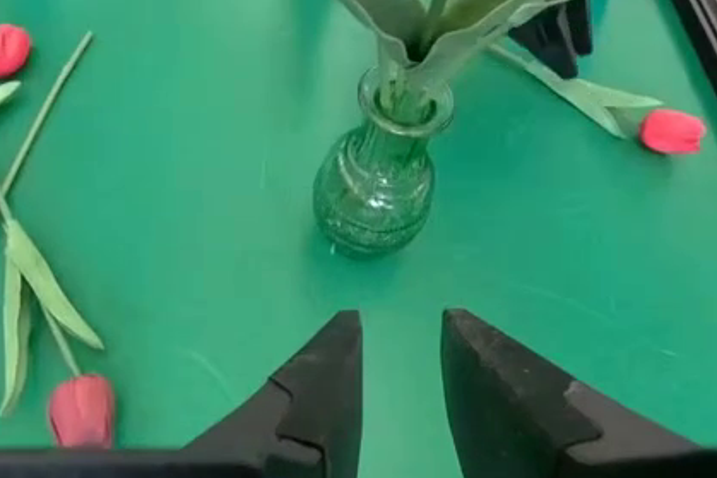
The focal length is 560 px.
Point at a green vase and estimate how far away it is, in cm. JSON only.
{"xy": [375, 175], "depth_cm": 31.3}
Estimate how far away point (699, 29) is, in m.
0.548
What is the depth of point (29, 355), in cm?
31.9
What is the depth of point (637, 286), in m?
0.407
